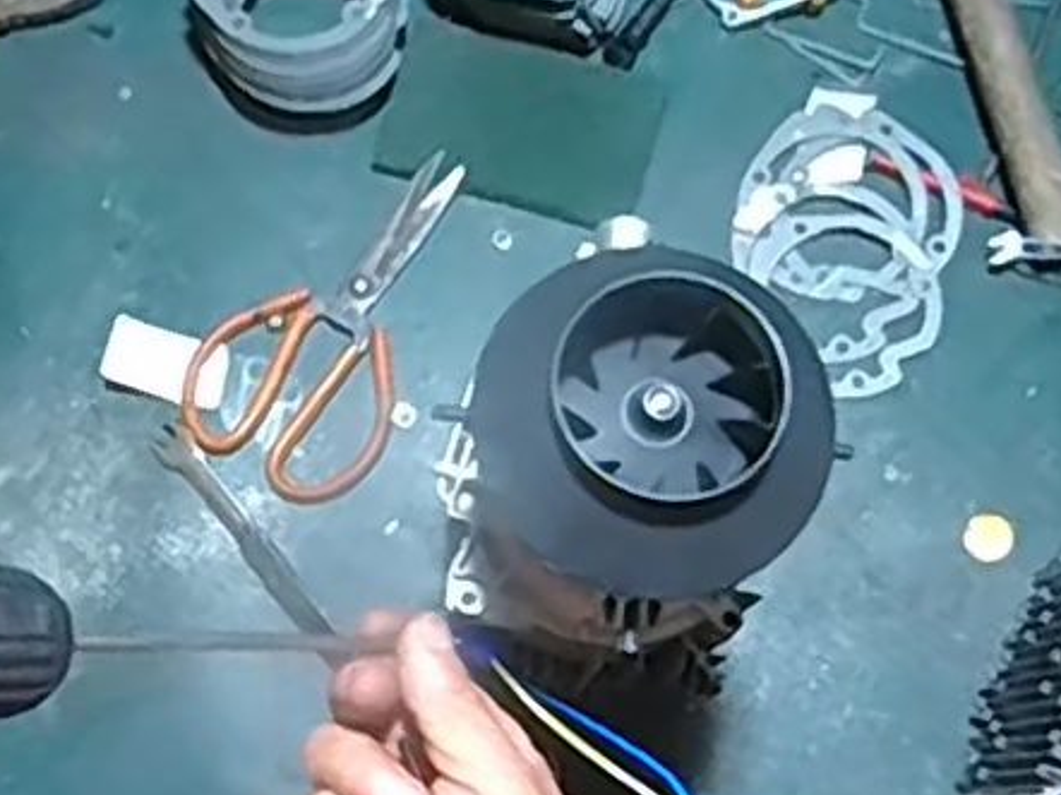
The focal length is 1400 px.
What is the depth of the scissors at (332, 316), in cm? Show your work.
Edge pixels: (431, 158), (332, 501)
Physical span across the line of sight ≈ 18.9 cm
Span in pixels = √((431 - 332)² + (501 - 158)²) = 357 px
Distance = focal length × physical span / span in pixels = 1400 × 18.9 / 357 = 74.1 cm
